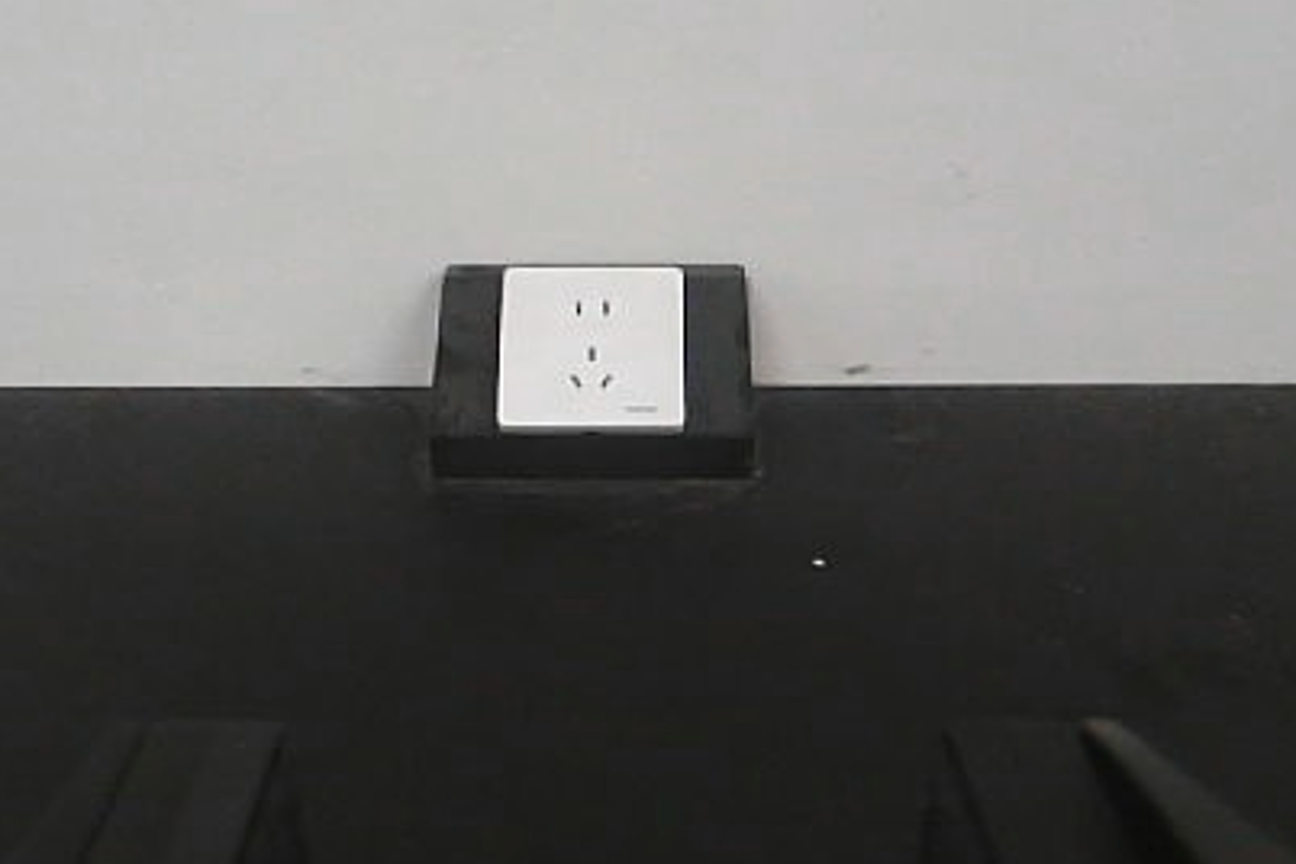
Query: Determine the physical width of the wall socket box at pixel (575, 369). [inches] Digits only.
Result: 5.7
